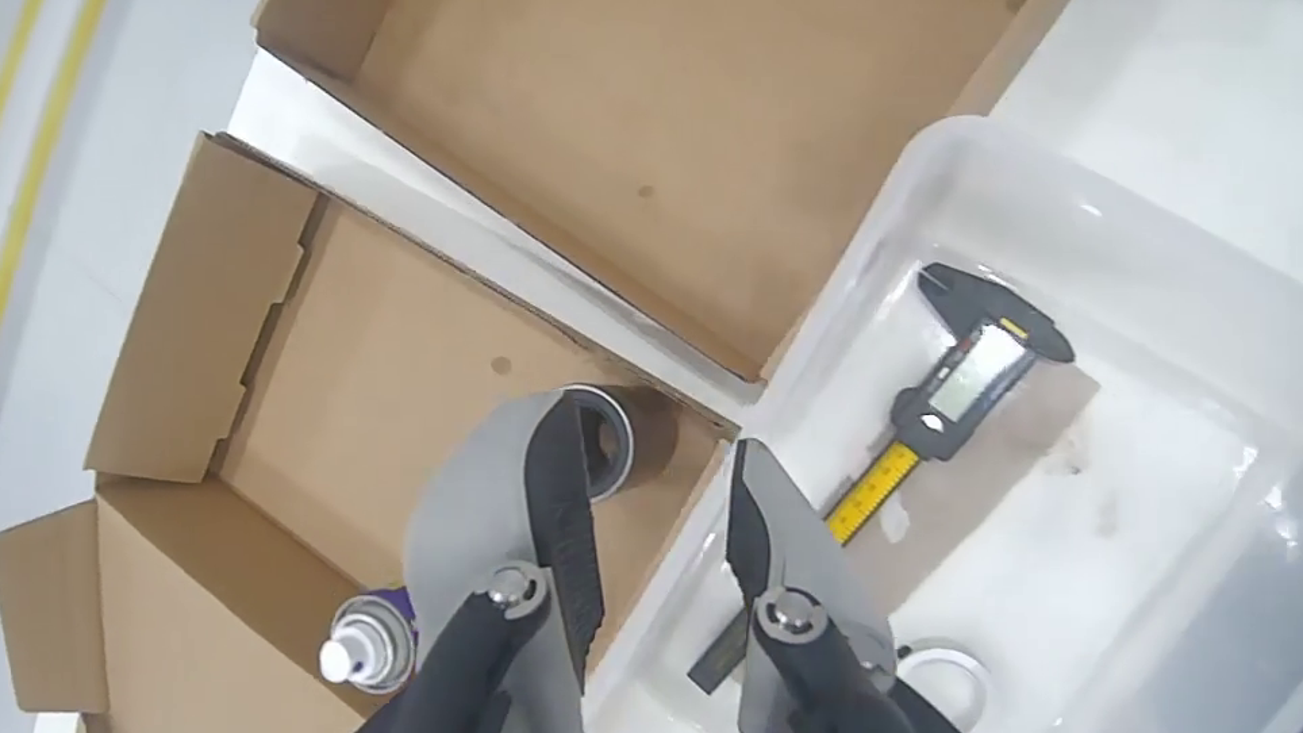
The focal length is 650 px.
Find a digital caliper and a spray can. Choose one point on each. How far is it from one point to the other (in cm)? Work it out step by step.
Digital caliper: at (971, 368), depth ≈ 27.6 cm
Spray can: at (369, 640), depth ≈ 26.5 cm
Difference across the image ≈ 27.8 cm
Depth difference = 27.6 - 26.5 = 1.1 cm
Distance = sqrt(difference across the image^2 + depth difference^2) = sqrt(27.8^2 + 1.1^2) = 27.8 cm
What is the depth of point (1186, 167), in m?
0.260
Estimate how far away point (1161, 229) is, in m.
0.188
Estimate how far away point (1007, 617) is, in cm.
29.2
